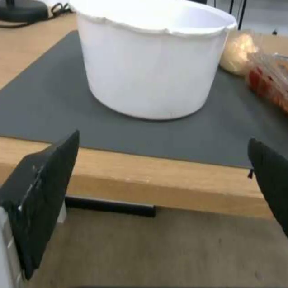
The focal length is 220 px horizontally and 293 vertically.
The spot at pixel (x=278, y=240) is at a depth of 116.9 cm.
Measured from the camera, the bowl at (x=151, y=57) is 23.9 cm away.
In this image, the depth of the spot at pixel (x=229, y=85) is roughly 39.0 cm.
